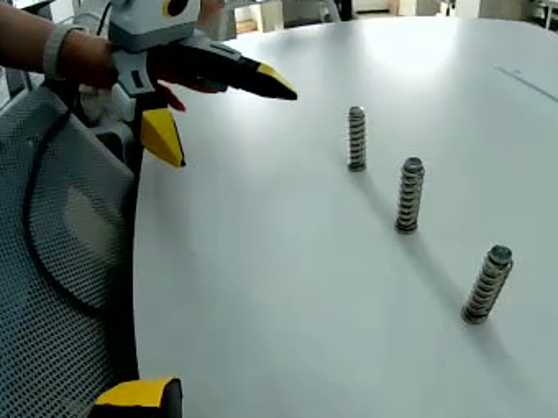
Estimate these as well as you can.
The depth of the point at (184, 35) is 29 cm.
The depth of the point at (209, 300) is 22 cm.
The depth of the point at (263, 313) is 21 cm.
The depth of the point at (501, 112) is 36 cm.
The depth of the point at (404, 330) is 18 cm.
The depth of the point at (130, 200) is 36 cm.
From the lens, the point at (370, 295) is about 21 cm away.
